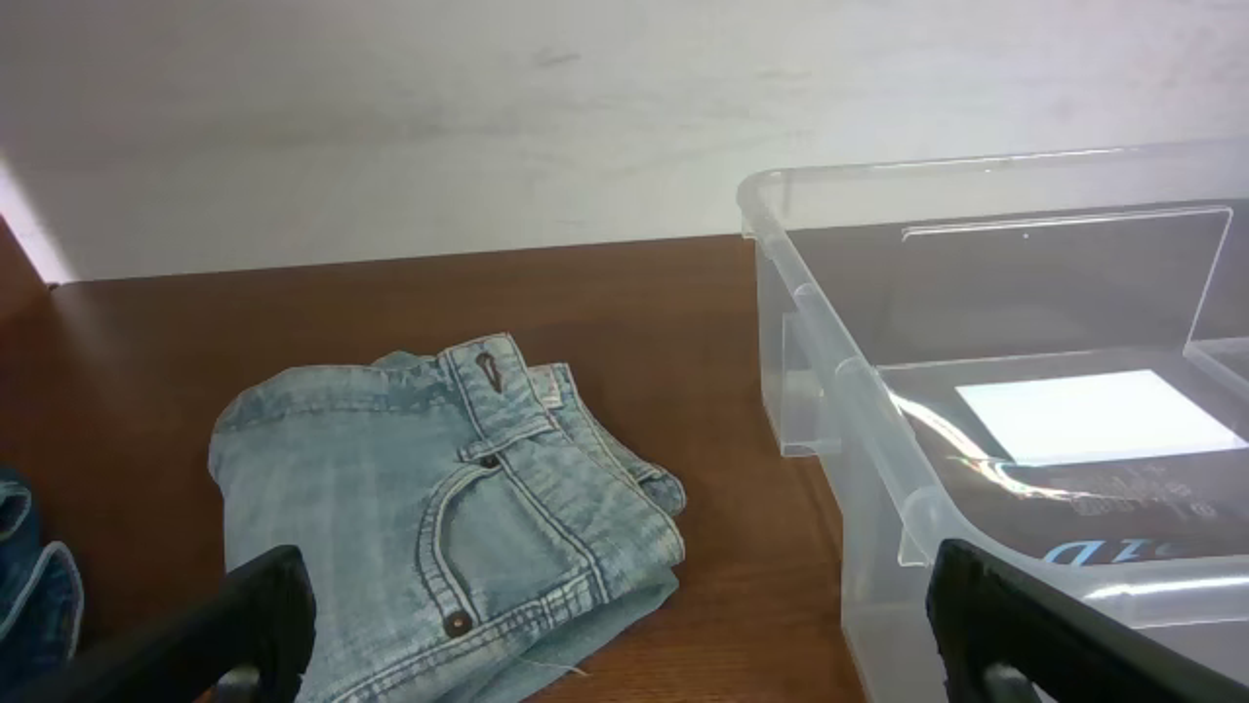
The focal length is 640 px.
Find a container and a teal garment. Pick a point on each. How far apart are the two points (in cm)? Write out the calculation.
Container: pixel (1004, 293), depth ≈ 38.0 cm
Teal garment: pixel (432, 467), depth ≈ 31.6 cm
Difference in the image plane ≈ 33.8 cm
Depth difference = 38.0 - 31.6 = 6.4 cm
Straight-line distance = √(difference in the image plane² + depth difference²) = √(33.8² + 6.4²) = 34.4 cm
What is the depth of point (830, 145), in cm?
57.9
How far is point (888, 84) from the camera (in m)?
0.553
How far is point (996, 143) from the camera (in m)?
0.583
